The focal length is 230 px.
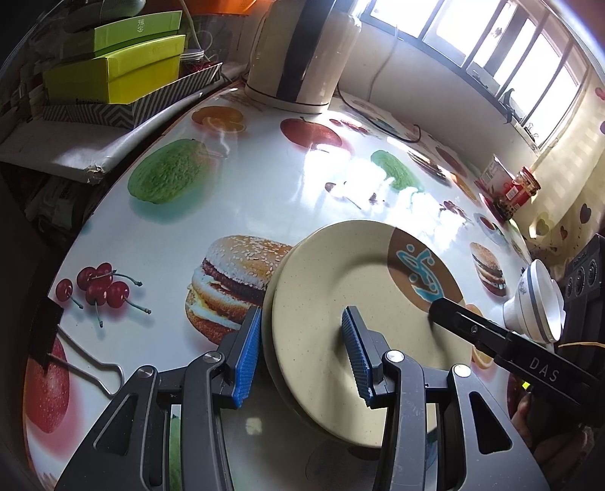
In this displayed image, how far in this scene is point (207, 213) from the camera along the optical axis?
6.43 inches

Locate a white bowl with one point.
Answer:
[529,302]

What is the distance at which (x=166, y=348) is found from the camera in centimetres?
10.9

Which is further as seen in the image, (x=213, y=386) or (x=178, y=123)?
(x=178, y=123)

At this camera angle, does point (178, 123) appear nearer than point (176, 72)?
Yes

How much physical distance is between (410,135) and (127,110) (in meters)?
0.509

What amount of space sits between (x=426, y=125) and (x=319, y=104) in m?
0.387

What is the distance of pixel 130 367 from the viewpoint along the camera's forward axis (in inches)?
3.73

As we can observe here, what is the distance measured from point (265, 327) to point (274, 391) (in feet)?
0.143

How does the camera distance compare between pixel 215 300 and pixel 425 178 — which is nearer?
pixel 215 300

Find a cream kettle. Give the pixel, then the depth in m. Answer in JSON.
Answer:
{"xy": [303, 53], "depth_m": 0.215}

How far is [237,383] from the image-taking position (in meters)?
0.069

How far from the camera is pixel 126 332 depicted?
10.4 cm

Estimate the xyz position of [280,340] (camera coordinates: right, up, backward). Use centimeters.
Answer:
(-0.9, -3.9, -10.0)

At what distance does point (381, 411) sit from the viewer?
3.59 inches

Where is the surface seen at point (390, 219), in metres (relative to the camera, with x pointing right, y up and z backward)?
(0.091, 0.034, -0.222)

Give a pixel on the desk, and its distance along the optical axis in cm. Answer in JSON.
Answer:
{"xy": [235, 189], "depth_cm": 18.3}

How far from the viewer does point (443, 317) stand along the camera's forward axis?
133 mm

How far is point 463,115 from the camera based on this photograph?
0.433m

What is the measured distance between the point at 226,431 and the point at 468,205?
0.446 m
